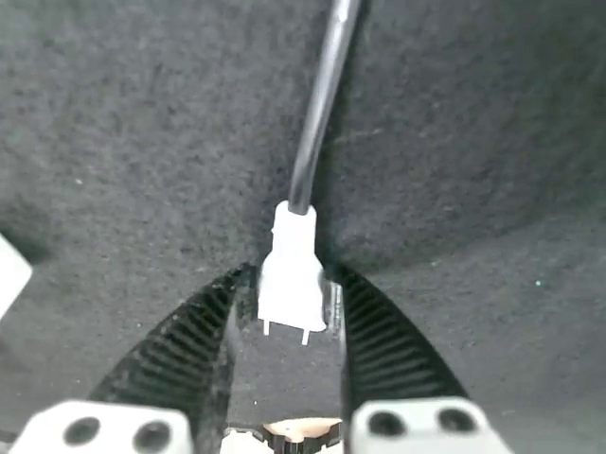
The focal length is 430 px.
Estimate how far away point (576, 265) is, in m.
0.120
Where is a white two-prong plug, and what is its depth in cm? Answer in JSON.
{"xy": [291, 272], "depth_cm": 11.2}
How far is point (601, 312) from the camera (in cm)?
13.5
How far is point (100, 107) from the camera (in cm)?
9.2
